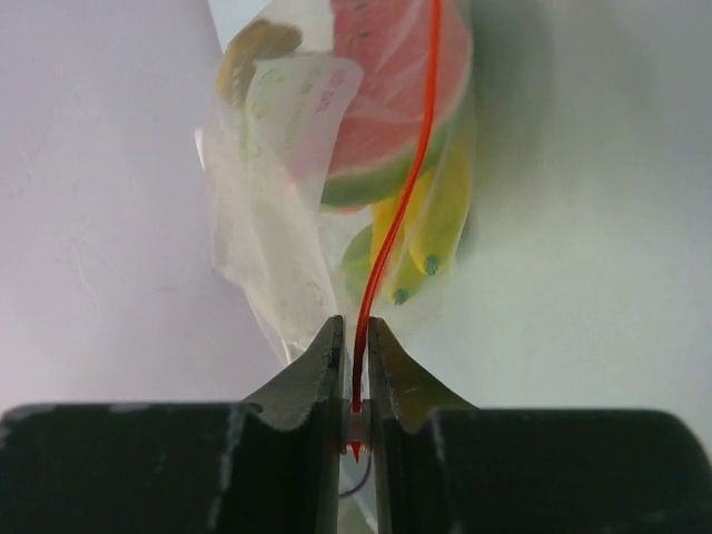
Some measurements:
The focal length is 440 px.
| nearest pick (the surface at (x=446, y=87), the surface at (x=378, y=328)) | the surface at (x=378, y=328) |
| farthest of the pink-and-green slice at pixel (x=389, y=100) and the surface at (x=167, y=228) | the surface at (x=167, y=228) |
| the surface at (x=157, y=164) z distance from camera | 75 centimeters |
